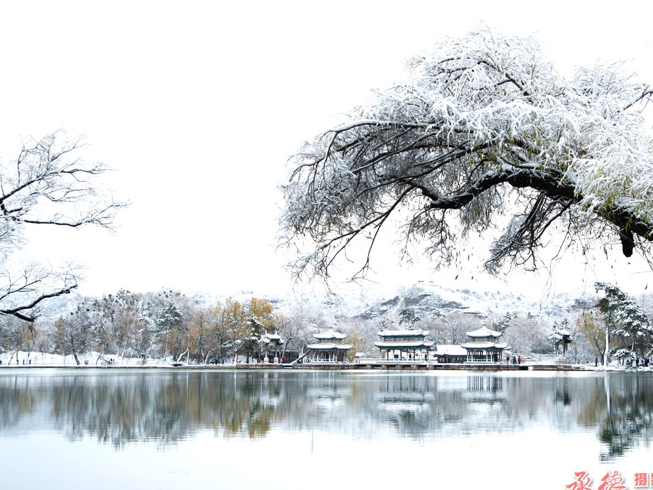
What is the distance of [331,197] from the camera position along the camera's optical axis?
4.24m

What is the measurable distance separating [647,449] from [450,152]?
530 centimetres

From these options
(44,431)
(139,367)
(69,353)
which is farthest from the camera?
(69,353)

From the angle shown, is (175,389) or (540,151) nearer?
(540,151)

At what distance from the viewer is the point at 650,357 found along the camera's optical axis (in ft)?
195

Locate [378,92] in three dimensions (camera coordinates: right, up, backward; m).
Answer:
(0.36, 1.06, -4.11)

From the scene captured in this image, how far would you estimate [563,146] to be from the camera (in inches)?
151

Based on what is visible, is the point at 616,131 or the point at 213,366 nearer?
the point at 616,131

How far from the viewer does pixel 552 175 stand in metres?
4.02

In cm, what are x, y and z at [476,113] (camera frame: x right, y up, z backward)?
(96, 84, -377)

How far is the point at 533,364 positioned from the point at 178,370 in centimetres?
3850

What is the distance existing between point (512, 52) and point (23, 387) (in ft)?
75.3

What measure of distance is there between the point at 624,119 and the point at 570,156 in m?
0.81

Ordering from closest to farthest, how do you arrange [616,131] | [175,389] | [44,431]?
[616,131] < [44,431] < [175,389]

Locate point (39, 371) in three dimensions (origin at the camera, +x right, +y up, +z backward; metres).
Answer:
(-21.44, -9.46, -45.42)

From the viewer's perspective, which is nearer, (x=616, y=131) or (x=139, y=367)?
(x=616, y=131)

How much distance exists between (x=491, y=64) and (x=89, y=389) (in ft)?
66.6

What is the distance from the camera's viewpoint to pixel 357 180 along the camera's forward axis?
4281 millimetres

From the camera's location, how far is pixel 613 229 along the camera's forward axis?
430cm

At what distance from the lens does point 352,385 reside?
1003 inches

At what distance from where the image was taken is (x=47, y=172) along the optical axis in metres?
10.1

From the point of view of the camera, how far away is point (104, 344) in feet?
218

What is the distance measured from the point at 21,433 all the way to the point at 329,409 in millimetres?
6183
